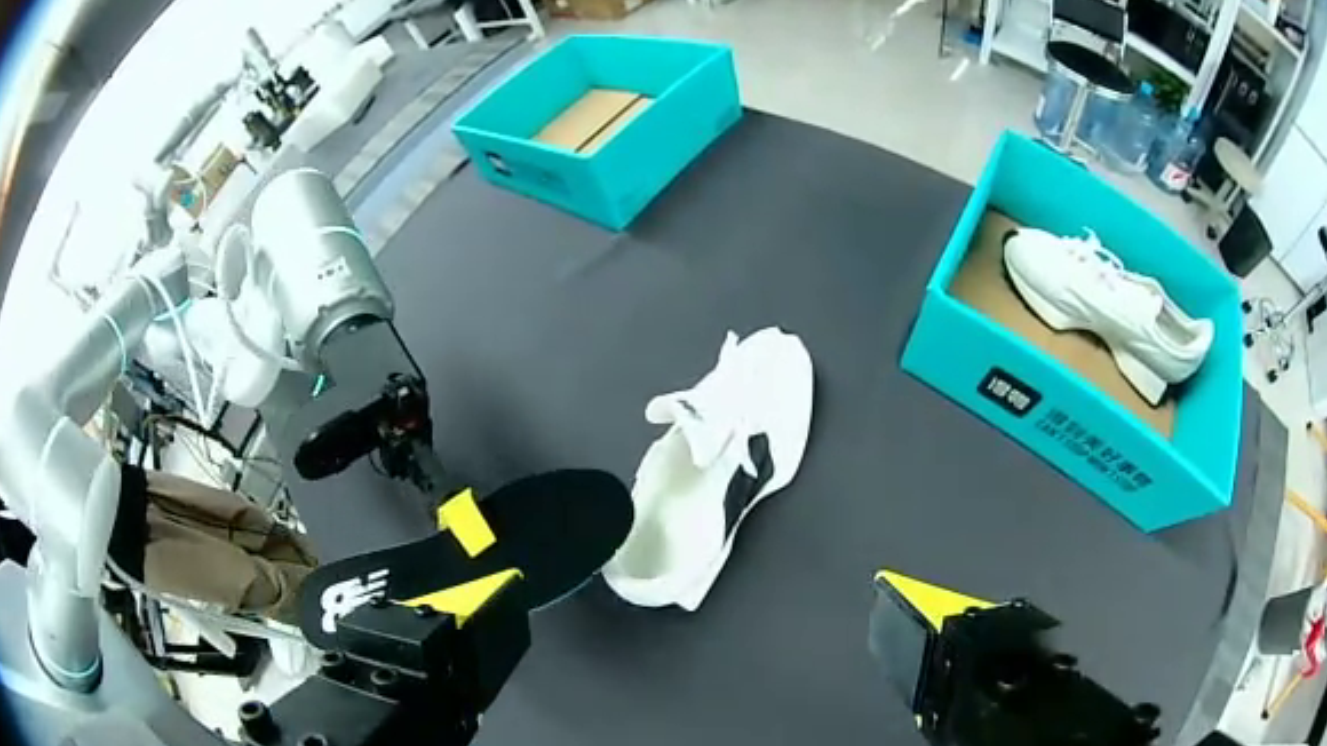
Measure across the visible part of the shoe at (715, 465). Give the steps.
Physical span ≈ 26.7 cm
Edges: (678, 605), (750, 336)
Span in the image = √((750 − 678)² + (605 − 336)²) = 278 px
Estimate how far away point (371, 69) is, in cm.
127.4
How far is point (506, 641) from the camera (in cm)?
9.4
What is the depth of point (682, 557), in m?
0.373
